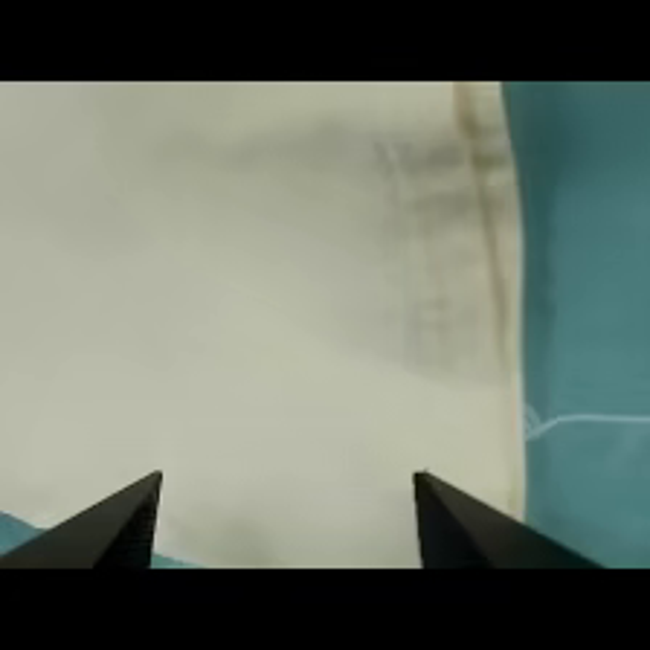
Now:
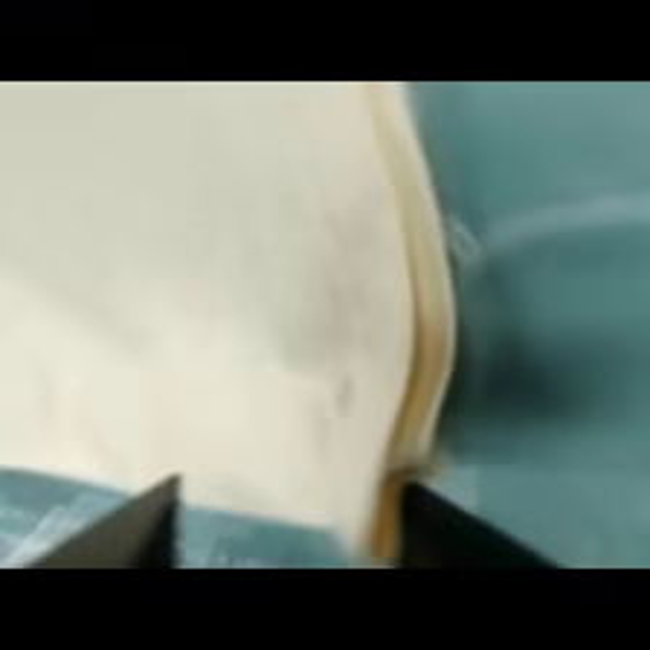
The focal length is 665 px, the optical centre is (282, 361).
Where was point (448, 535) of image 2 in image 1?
on the gripper
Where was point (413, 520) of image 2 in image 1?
on the gripper
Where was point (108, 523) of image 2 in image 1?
on the gripper
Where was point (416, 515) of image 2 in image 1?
on the gripper
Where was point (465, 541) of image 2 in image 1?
on the gripper
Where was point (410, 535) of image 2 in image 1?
on the gripper
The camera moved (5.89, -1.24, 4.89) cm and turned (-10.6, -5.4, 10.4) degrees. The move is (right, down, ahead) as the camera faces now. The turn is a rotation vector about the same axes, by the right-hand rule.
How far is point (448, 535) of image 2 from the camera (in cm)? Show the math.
Same point in image 1: it moves with the camera, so can't triangulate
Estimated depth ≈ 15.1 cm
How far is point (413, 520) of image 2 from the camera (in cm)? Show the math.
Same point in image 1: it moves with the camera, so can't triangulate
Estimated depth ≈ 17.1 cm
